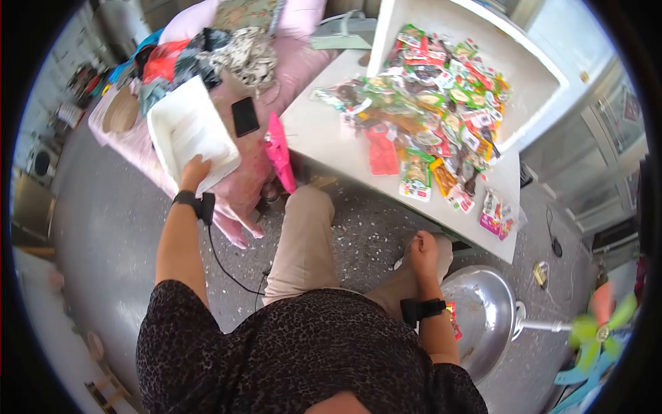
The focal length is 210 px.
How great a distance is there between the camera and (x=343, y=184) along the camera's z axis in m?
0.974

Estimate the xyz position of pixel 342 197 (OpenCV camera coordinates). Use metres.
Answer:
(0.044, -0.043, 0.960)

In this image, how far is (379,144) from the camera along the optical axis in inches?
19.74

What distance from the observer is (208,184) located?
1.616 feet

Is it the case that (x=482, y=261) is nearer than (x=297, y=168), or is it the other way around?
(x=297, y=168)

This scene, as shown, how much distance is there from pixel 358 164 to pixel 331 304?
33.3cm

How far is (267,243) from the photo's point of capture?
88.9cm

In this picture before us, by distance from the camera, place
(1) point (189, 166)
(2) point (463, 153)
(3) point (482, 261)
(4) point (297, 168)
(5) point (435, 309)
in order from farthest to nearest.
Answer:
(3) point (482, 261)
(4) point (297, 168)
(2) point (463, 153)
(1) point (189, 166)
(5) point (435, 309)

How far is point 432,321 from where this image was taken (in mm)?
355

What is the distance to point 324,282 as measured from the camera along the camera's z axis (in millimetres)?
470

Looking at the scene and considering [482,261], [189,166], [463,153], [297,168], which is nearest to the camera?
[189,166]

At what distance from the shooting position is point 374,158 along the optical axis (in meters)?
0.500

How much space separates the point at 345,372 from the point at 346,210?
0.800 metres

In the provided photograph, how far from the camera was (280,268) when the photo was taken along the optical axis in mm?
460

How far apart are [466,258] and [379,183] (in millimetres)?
782

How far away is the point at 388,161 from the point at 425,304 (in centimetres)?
34.3

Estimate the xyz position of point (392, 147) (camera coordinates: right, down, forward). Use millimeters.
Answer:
(150, -151, 503)

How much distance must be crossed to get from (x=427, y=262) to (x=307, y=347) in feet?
1.056

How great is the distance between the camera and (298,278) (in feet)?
1.484

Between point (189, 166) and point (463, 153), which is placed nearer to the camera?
point (189, 166)

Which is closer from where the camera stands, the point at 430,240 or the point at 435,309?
the point at 435,309

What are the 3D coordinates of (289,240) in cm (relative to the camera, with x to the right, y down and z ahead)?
(-9.7, 7.6, 47.3)

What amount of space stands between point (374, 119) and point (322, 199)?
0.269 meters
